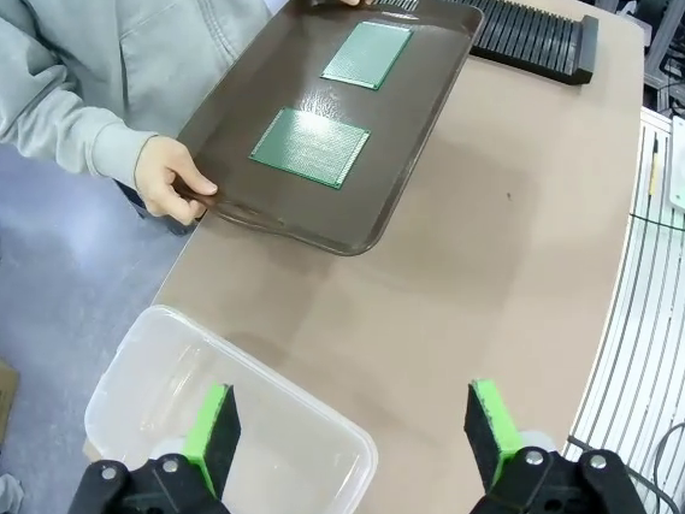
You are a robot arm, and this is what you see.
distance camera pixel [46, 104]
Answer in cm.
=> 43.4 centimetres
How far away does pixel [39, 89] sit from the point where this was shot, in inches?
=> 16.5 inches
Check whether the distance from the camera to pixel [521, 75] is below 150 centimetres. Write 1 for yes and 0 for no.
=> 1
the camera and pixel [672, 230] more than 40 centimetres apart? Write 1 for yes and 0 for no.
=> 1
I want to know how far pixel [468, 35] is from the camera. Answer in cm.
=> 48.9 centimetres
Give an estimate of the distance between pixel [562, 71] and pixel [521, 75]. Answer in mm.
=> 74 millimetres
